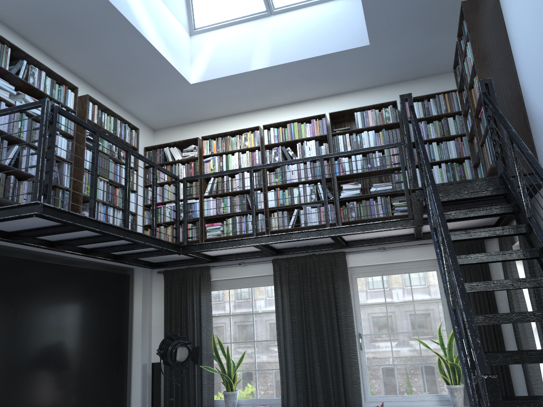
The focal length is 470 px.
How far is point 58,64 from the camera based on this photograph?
5.26 m

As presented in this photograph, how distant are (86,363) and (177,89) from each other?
11.1 feet

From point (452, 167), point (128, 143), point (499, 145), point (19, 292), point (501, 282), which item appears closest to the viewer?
point (501, 282)

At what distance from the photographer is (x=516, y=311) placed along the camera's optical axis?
4.59 m

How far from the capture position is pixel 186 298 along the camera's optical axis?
243 inches

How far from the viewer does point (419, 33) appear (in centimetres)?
515

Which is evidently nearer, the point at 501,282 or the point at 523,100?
the point at 501,282

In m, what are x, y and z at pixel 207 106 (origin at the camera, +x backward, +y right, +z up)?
(-6.49, -0.88, 1.08)

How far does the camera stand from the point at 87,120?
16.9 ft

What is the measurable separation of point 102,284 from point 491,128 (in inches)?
178

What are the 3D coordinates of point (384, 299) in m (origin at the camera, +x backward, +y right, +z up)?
(-5.66, 1.36, -1.38)

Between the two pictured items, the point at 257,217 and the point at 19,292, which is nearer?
the point at 19,292

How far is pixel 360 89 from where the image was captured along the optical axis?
6.30 meters

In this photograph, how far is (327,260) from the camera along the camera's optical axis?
5737 mm

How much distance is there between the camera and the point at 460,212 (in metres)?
3.25

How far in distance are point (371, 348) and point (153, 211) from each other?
3.00 metres

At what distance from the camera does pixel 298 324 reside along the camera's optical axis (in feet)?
18.6

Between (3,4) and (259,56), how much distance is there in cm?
270

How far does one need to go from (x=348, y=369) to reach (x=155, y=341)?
8.47ft

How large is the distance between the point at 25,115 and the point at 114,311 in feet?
8.63

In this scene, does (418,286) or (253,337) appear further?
(253,337)

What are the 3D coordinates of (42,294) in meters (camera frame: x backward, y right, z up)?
(-4.71, -2.29, -1.10)

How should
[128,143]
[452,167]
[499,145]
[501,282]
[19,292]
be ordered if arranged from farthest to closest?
[128,143] > [452,167] > [19,292] > [499,145] > [501,282]
